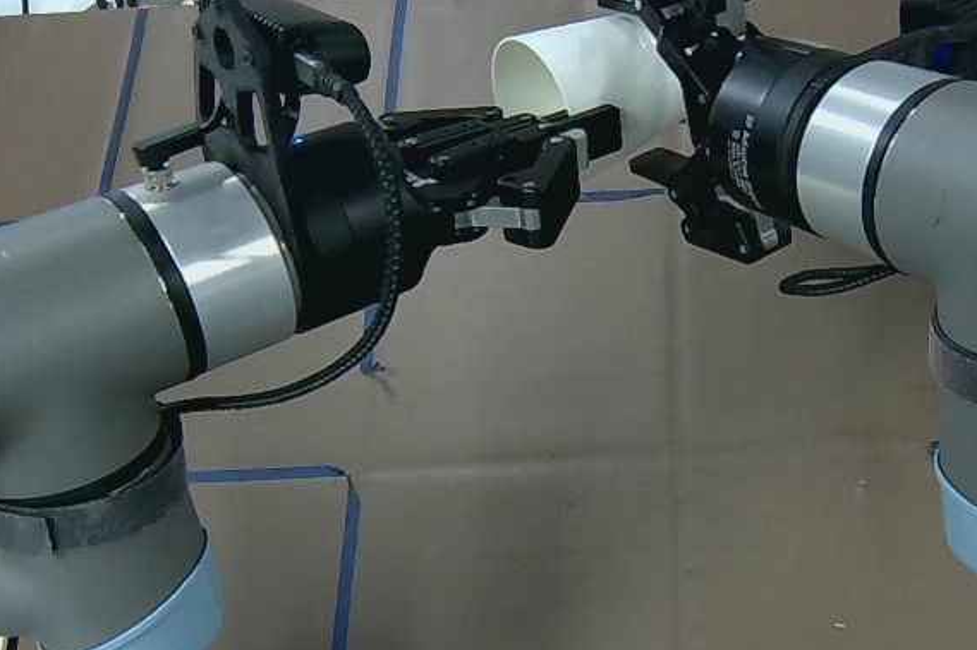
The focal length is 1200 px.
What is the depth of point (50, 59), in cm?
109.1
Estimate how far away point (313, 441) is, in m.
0.906
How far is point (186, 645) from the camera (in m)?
0.503
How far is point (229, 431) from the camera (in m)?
0.912
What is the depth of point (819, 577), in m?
0.845
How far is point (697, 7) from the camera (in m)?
0.520
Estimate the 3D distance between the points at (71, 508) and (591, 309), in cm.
54.5
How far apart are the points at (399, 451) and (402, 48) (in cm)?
39.6
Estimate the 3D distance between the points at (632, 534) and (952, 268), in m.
0.468
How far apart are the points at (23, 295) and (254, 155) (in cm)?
9.9
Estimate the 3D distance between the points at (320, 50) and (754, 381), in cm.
52.5
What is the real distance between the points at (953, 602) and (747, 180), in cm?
42.1
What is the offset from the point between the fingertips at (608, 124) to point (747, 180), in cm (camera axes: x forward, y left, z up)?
-7.1, -6.2, -4.5
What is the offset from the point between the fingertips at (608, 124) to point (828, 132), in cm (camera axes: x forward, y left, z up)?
-11.7, -8.9, -3.8
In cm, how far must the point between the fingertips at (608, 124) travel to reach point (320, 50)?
18.5
